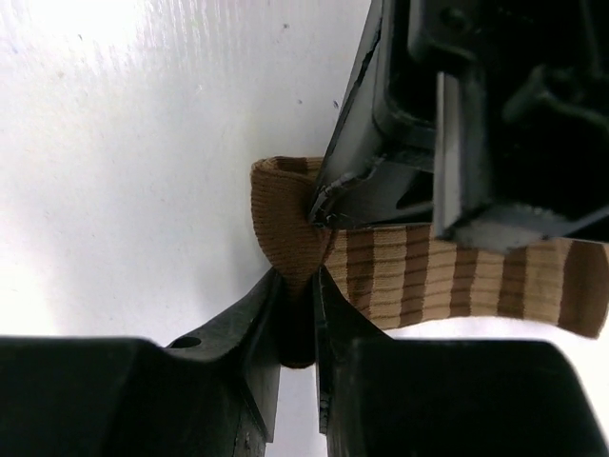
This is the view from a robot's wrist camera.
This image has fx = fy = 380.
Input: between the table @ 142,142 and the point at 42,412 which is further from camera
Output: table @ 142,142
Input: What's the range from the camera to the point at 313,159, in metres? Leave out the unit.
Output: 0.134
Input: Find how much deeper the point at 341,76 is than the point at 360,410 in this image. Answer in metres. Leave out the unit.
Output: 0.101
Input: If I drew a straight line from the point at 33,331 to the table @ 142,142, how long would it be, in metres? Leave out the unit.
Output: 0.082
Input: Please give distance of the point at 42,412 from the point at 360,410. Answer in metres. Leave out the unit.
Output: 0.026
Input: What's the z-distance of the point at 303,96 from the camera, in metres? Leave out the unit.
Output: 0.133
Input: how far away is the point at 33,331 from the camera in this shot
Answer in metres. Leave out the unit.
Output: 0.137
